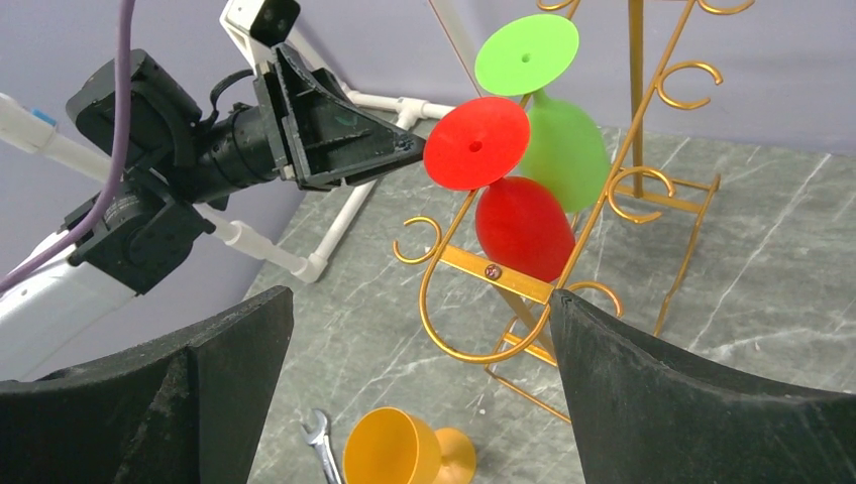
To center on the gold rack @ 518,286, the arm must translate right.
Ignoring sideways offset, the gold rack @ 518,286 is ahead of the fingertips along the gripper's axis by 6 cm.
